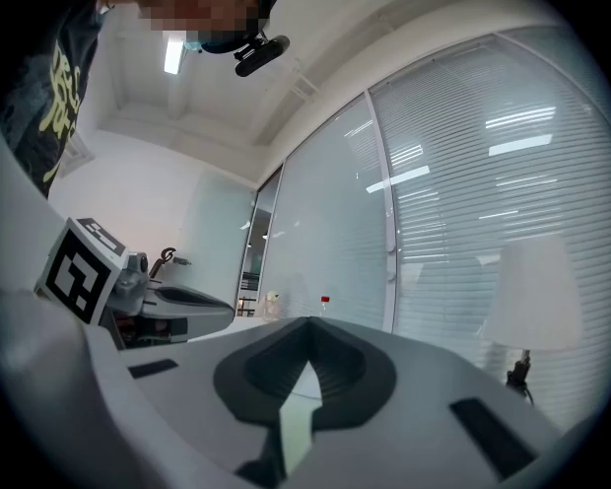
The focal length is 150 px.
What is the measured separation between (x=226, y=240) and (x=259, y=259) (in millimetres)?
516

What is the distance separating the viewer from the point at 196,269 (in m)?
1.508

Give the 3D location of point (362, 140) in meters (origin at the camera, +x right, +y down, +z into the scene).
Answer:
(0.312, -0.581, 0.701)

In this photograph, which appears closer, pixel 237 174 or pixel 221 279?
pixel 221 279

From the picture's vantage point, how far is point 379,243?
0.529 meters

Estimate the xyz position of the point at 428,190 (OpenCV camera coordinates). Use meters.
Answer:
(0.427, -0.189, 0.414)

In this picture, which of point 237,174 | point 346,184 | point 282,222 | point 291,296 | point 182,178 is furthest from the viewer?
point 237,174

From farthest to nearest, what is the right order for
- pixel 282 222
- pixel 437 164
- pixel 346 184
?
pixel 282 222 → pixel 346 184 → pixel 437 164

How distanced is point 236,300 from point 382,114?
2.235 m

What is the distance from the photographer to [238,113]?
5.547 feet

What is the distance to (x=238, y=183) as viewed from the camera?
1.957 m

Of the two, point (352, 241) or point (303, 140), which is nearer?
point (352, 241)

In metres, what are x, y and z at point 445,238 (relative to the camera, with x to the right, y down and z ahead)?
(0.430, -0.021, 0.354)

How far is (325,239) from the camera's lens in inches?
30.00

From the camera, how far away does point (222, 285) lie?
166.5 centimetres

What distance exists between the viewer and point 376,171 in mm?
597

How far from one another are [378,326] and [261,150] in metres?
2.806

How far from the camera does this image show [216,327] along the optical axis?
0.465 ft

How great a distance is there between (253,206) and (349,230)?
1749 millimetres

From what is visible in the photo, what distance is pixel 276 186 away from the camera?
192.2cm

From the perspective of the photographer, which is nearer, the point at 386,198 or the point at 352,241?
the point at 386,198

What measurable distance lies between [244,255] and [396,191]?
6.012 ft

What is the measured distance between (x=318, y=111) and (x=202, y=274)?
2160mm
